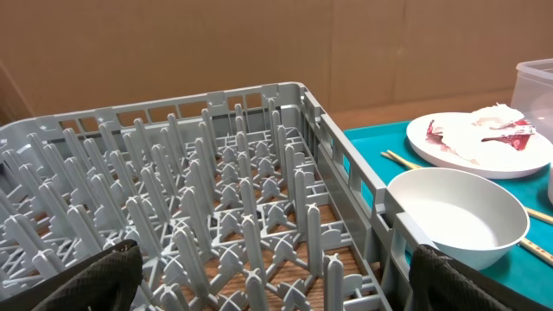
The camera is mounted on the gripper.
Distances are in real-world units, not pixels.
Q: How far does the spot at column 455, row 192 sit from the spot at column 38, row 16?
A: Around 70.0 cm
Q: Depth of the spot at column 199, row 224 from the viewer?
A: Around 28.0 cm
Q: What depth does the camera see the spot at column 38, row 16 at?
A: Around 48.4 cm
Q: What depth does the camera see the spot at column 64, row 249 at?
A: Around 31.3 cm
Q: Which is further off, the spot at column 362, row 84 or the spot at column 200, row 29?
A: The spot at column 362, row 84
